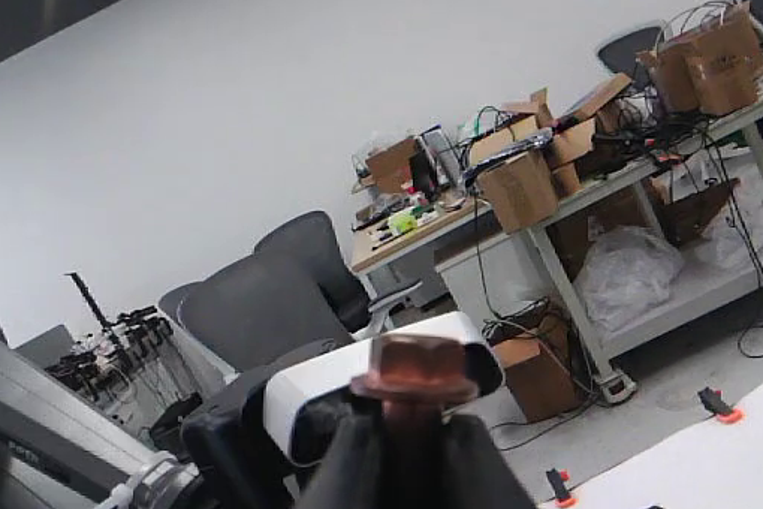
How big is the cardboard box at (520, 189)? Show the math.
True size ≈ 20.4 cm
Endpoints: (506, 161), (537, 221)
Apparent size = √((537 − 506)² + (221 − 161)²) = 68 px
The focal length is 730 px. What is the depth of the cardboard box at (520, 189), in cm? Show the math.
Distance from the camera = focal length × true size ÷ apparent size = 730 × 20.4 ÷ 68 = 219.0 cm
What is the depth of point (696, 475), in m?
0.601
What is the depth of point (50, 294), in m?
3.678
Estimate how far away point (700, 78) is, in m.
2.277
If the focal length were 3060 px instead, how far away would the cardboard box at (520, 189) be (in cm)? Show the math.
Distance from the camera = focal length × true size ÷ apparent size = 3060 × 20.4 ÷ 68 = 918.0 cm
